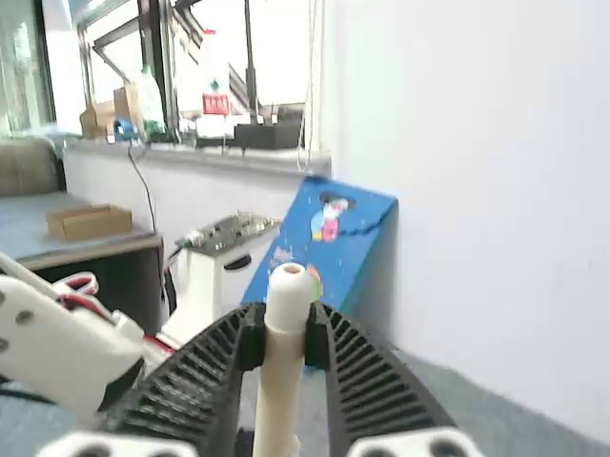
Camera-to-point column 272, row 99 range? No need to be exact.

about 1158mm

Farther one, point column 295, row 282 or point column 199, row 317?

point column 199, row 317

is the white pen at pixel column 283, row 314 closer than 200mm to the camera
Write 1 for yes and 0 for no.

1

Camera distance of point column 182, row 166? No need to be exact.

about 1265mm

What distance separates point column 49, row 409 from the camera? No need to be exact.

about 507mm

